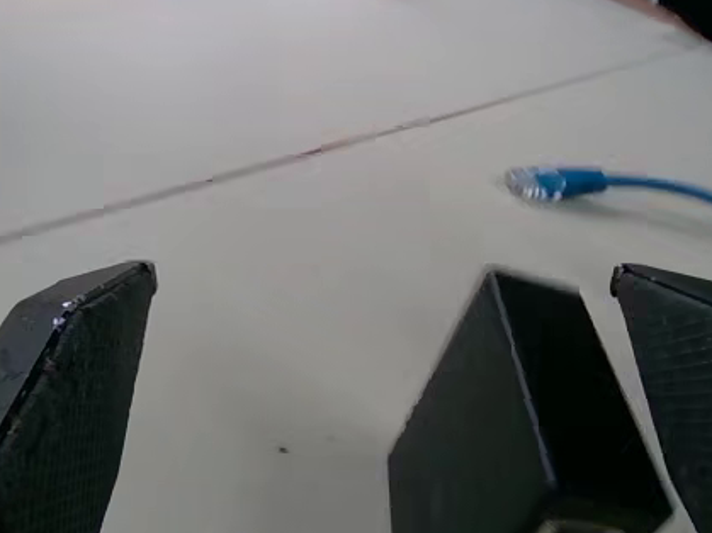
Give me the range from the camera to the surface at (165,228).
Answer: 6.9 inches
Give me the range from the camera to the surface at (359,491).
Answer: 5.2 inches
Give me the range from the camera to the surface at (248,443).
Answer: 5.1 inches
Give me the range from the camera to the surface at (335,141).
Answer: 9.2 inches
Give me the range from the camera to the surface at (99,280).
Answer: 3.3 inches
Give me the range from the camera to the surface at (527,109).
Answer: 12.1 inches
